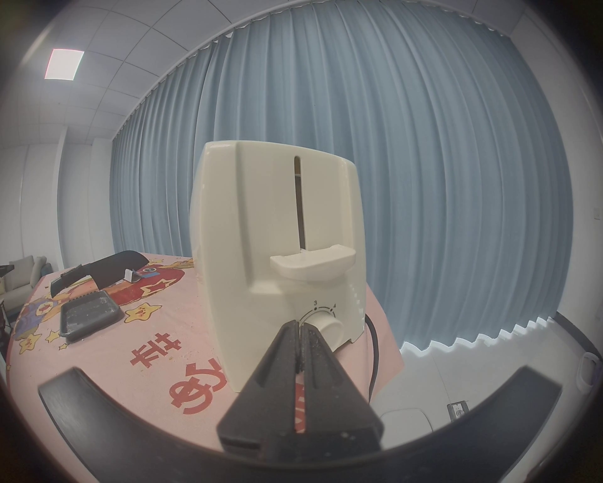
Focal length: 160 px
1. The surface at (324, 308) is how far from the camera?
0.106 meters
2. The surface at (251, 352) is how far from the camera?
0.083 meters
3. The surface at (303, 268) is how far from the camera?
0.081 meters
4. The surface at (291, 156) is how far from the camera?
0.094 meters
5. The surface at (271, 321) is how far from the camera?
0.087 meters
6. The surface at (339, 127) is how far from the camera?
0.742 meters
